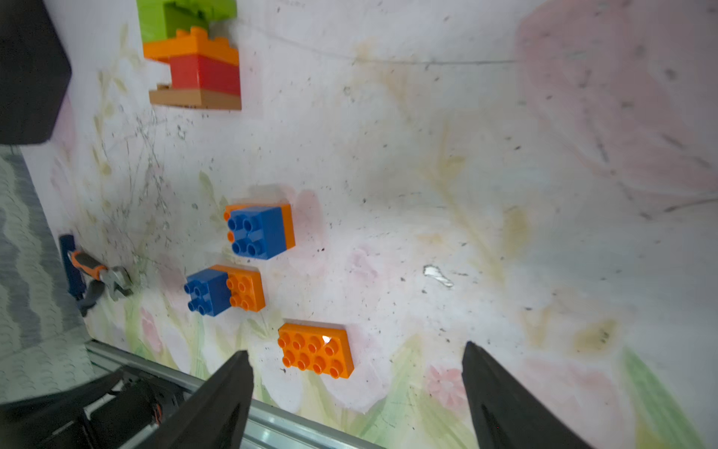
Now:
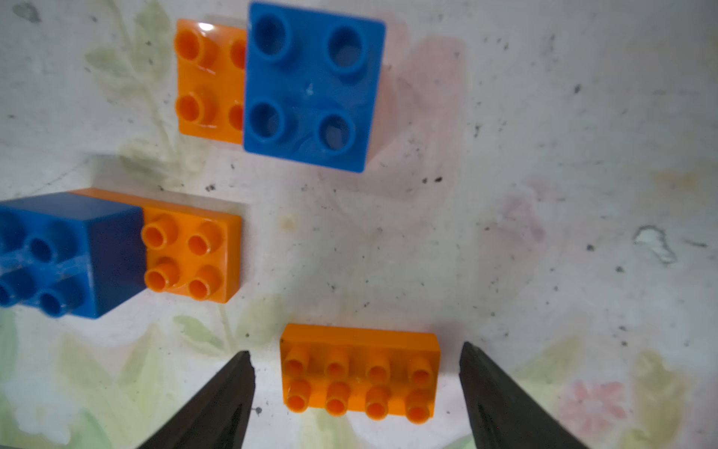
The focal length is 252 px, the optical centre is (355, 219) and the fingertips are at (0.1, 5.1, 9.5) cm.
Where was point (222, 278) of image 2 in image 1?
[253, 301]
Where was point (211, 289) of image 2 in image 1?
[249, 305]
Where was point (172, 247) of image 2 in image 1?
[235, 288]
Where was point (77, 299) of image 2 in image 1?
[208, 309]
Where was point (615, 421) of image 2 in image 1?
[466, 398]
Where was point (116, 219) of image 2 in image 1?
[217, 278]
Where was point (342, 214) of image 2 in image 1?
[292, 268]
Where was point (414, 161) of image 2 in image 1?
[311, 242]
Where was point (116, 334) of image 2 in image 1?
[231, 326]
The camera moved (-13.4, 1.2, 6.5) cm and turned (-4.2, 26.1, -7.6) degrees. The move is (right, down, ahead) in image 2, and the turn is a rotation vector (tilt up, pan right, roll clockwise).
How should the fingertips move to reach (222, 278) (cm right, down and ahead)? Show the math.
Match in image 1: (253, 301)
Lens distortion: small
With the camera's turn undone = (253, 301) rotated by (4.2, -26.1, 7.6) degrees = (65, 280)
Parallax in x = 65 - 222 = -157 px
Pixels from centre = 65 - 355 = -290 px
Depth = (focal length * move right - pixels from centre * move ahead) / parallax = (252 * (-13.4) - (-290) * 6.5) / (-157) = (-3376.8 - (-1885)) / (-157) = -1491.8 / (-157) = 9.5 cm
Right of the camera = (x - centre x) * depth / focal length = (222 - 355) * 9.5 / 252 = -5.0 cm
Down from the camera = (y - centre y) * depth / focal length = (278 - 219) * 9.5 / 252 = 2.2 cm
Offset = (right, down, depth) - fingertips = (-5.0, 2.2, 9.5) - (0.1, 5.1, 9.5) = (-5.1, -2.9, 0.0) cm
Between the fingers? no
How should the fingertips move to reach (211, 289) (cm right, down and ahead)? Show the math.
Match in image 1: (249, 305)
Lens distortion: small
With the camera's turn undone = (249, 305) rotated by (4.2, -26.1, 7.6) degrees = (56, 285)
Parallax in x = 56 - 211 = -155 px
Pixels from centre = 56 - 355 = -299 px
Depth = (focal length * move right - pixels from centre * move ahead) / parallax = (252 * (-13.4) - (-299) * 6.5) / (-155) = (-3376.8 - (-1943.5)) / (-155) = -1433.3 / (-155) = 9.2 cm
Right of the camera ≈ -5.2 cm
Down from the camera ≈ 2.4 cm
Offset = (right, down, depth) - fingertips = (-5.2, 2.4, 9.2) - (0.1, 5.1, 9.5) = (-5.3, -2.7, -0.3) cm
Between the fingers? no
